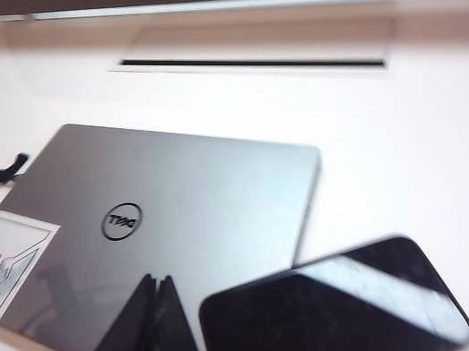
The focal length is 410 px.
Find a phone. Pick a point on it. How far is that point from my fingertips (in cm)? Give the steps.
Where the fingertips would meet: pixel (159, 293), depth ≈ 9.6 cm
Phone: pixel (336, 307), depth ≈ 27.1 cm
Ahead = object depth - fingertip depth = 27.1 - 9.6 = 17.5 cm
Right of the fingertips ≈ 10.1 cm
Down from the fingertips ≈ 7.7 cm
Straight-line distance = √(ahead² + right² + down²) = √(17.5² + 10.1² + 7.7²) = 21.6 cm
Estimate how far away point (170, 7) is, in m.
0.69
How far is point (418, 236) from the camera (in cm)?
31.1
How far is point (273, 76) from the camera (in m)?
0.50
